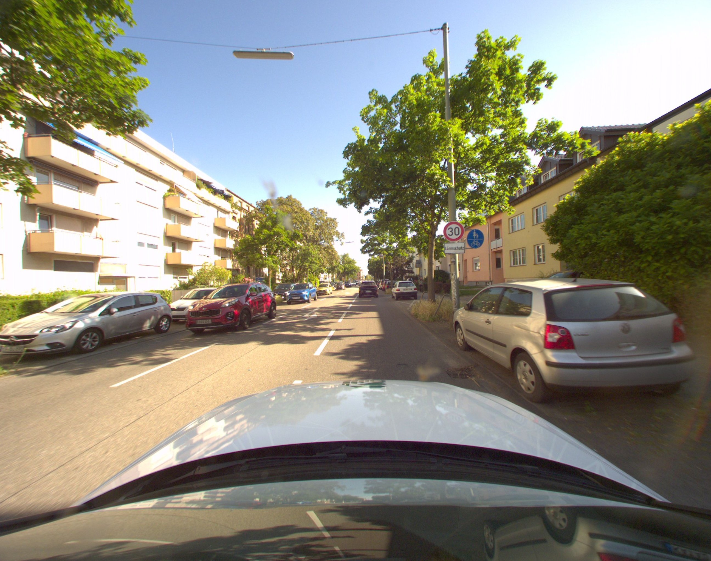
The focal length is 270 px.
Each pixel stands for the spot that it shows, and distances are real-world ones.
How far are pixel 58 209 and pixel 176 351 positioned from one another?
18.8 metres

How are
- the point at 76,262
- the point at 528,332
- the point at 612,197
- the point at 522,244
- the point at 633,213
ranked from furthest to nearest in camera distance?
the point at 522,244 > the point at 76,262 > the point at 612,197 > the point at 633,213 > the point at 528,332

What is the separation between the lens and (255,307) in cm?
998

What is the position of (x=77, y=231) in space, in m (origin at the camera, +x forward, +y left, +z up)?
(18.07, 19.19, 3.20)

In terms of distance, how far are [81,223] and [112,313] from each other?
16999 mm

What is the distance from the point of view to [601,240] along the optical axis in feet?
19.3

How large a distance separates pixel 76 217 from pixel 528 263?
110 feet

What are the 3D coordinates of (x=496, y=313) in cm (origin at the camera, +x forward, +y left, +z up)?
(410, -210, -53)

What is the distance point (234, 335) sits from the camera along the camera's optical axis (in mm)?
7935

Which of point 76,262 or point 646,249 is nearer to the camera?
point 646,249

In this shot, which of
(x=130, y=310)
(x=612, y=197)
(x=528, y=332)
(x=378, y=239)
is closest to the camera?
(x=528, y=332)

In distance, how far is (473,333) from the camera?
16.0 ft

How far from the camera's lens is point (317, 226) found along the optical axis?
45.5m

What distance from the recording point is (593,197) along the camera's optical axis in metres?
7.08

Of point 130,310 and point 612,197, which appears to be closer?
point 612,197

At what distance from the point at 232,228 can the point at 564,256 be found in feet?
121

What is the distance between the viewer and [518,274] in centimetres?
2368

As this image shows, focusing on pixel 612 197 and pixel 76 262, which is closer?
pixel 612 197

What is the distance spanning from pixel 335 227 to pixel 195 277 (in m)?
23.7

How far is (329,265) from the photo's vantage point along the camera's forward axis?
5307 centimetres

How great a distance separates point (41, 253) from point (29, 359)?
50.9 feet

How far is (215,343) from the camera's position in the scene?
22.2 ft

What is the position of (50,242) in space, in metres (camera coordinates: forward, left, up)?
(15.24, 17.73, 2.08)
